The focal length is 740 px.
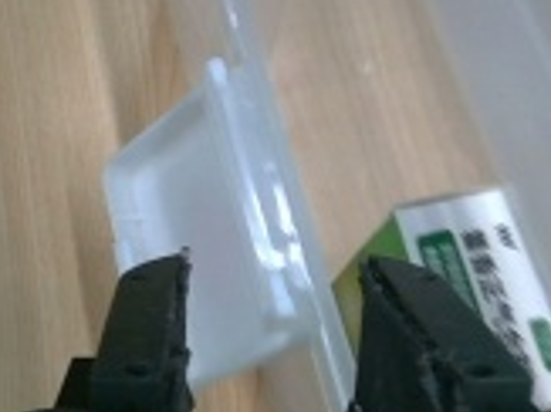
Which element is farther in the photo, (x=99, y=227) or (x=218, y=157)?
(x=99, y=227)

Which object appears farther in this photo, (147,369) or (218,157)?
(218,157)

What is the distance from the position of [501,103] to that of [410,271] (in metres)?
0.219

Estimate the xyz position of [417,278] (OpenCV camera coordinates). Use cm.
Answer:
(1.8, 0.9, 9.5)

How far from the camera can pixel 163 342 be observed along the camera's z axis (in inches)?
3.10

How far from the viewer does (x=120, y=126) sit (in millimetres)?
268

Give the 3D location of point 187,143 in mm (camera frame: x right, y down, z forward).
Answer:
(-23, -16, 190)

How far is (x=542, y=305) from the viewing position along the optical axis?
0.533 feet

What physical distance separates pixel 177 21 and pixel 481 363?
0.232 metres

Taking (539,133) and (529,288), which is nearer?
(529,288)

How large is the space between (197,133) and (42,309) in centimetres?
9.2

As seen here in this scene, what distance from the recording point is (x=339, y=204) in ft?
0.887

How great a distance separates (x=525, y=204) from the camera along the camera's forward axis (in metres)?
0.282

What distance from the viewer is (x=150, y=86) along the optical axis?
27.7 cm

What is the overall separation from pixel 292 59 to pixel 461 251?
149 millimetres

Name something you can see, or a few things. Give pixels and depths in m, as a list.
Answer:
- green-and-white carton [485, 285]: 0.162 m

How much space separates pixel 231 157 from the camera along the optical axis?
0.165 m

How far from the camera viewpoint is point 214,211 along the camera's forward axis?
176 millimetres
